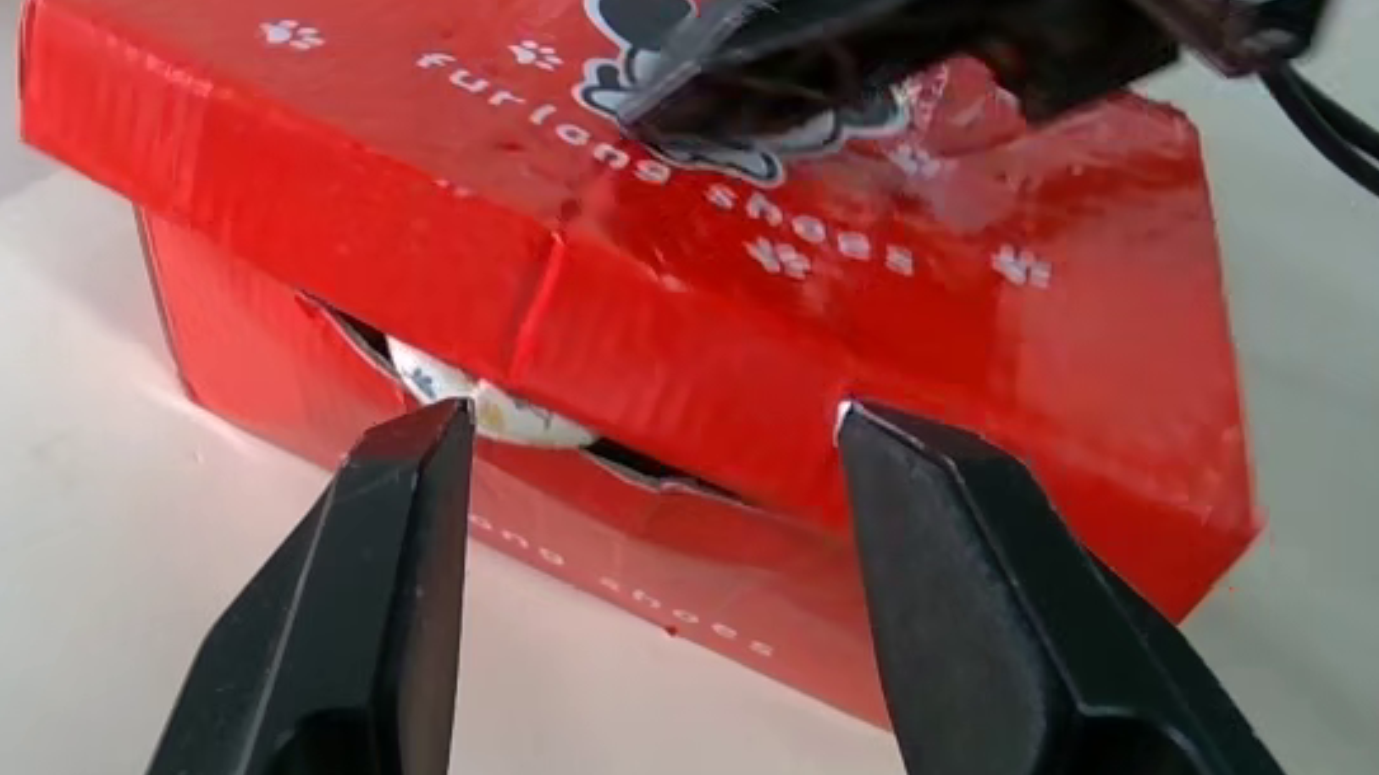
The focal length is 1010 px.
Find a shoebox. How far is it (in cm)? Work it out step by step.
Location: (351, 92)
Endpoints: (26, 15), (1256, 509)
Size in the image = √((1256 − 26)² + (509 − 15)²) = 1325 px
Physical size ≈ 20.8 cm
Depth = focal length × physical size ÷ size in the image = 1010 × 20.8 ÷ 1325 = 15.9 cm
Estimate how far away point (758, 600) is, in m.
0.191
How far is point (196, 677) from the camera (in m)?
0.065
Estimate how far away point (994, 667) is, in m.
0.068
